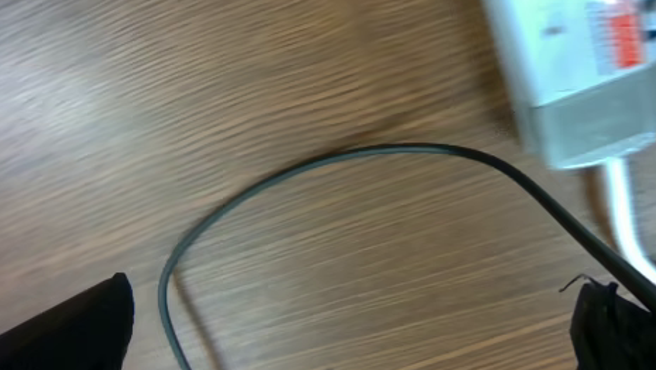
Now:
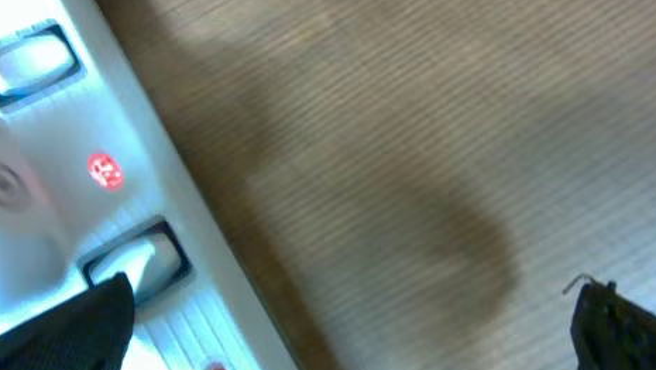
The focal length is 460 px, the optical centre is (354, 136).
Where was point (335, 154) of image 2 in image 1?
out of view
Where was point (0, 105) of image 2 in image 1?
out of view
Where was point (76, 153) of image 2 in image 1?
out of view
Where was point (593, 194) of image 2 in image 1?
out of view
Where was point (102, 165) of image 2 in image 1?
out of view
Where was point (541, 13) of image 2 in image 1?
out of view
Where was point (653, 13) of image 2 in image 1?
out of view
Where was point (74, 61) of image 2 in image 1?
out of view
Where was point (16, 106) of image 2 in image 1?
out of view
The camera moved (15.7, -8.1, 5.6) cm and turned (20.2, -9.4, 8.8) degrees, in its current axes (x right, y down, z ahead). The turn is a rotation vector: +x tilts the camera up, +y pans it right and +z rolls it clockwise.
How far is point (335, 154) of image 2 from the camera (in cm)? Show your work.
Same point in image 1: out of view, so can't triangulate
Depth ~ 11.8 cm
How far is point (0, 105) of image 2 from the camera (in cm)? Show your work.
Same point in image 1: out of view, so can't triangulate
Depth ~ 10.2 cm
